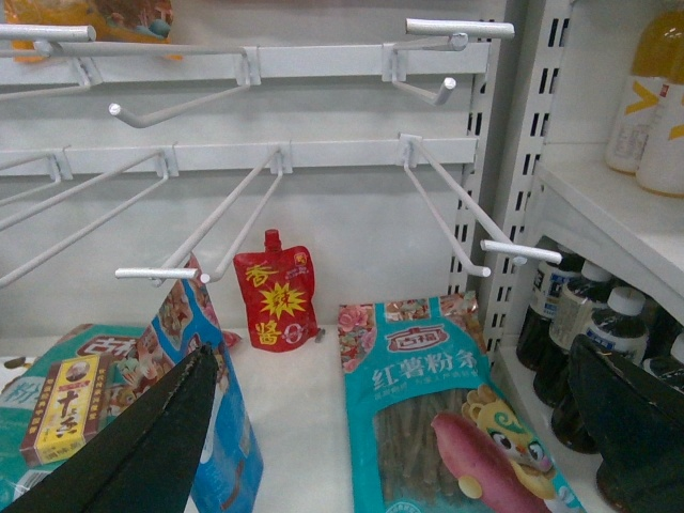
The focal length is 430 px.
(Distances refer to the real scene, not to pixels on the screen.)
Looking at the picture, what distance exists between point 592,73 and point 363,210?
0.30 metres

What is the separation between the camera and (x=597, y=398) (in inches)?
3.53

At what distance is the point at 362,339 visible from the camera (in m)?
0.58

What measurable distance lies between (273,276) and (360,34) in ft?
0.96

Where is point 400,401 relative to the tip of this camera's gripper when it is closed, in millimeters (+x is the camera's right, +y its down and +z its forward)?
(44, 121, 362)

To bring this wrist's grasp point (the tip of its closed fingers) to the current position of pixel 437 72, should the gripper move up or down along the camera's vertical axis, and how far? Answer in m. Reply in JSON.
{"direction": "up", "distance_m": 0.230}

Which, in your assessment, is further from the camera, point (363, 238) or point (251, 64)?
point (363, 238)

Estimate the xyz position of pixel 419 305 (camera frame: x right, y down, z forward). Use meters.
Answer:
(0.097, 0.053, 0.615)

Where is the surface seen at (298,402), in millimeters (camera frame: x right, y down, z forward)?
(-63, 160, 511)

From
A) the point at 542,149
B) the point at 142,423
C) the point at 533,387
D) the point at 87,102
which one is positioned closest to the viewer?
the point at 142,423

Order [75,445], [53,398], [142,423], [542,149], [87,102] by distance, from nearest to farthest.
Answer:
[142,423], [75,445], [53,398], [87,102], [542,149]

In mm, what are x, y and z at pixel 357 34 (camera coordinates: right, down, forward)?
(6, -245, 448)

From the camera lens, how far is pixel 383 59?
43.7 centimetres

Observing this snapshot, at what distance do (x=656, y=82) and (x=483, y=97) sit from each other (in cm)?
16.8

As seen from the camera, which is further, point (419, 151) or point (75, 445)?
point (419, 151)

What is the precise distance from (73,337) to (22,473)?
7.89 inches

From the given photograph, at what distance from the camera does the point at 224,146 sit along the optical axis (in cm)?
47.9

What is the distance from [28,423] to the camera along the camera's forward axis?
1.369 feet

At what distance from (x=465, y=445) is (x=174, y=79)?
460 mm

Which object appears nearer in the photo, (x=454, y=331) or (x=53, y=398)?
(x=53, y=398)

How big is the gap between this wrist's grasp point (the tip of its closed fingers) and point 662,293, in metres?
0.31

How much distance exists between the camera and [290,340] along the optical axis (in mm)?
587

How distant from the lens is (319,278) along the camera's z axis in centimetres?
60.3

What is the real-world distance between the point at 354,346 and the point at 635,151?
1.303ft

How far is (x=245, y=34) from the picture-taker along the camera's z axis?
0.44m

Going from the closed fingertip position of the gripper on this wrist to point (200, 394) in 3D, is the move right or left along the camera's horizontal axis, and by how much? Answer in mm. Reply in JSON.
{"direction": "left", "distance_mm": 40}

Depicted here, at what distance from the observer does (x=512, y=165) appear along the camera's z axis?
0.55 meters
